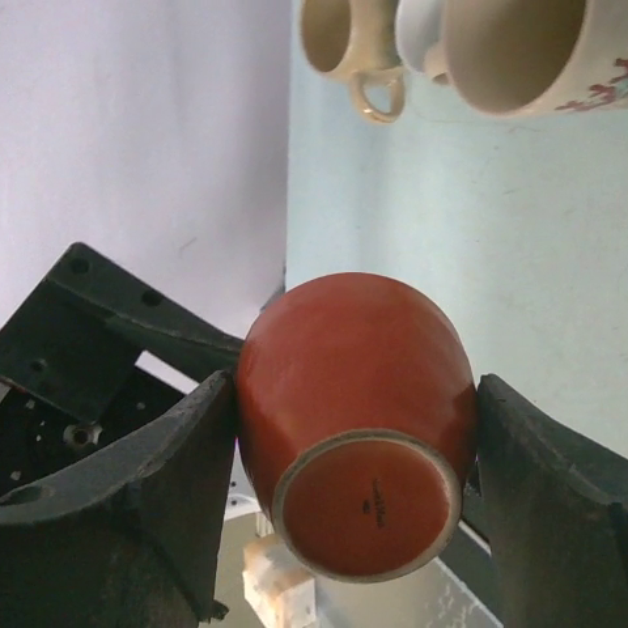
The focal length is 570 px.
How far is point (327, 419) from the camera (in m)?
0.110
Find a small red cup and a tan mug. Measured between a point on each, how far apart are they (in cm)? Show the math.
Small red cup: pixel (353, 372), depth: about 11.6 cm
Tan mug: pixel (534, 58), depth: about 30.2 cm
Gap across the image: about 17.7 cm
Depth gap = 30.2 - 11.6 = 18.6 cm
Total distance = sqrt(gap across the image^2 + depth gap^2) = sqrt(17.7^2 + 18.6^2) = 25.7 cm
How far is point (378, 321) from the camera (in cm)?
12.8
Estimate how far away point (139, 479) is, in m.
0.077
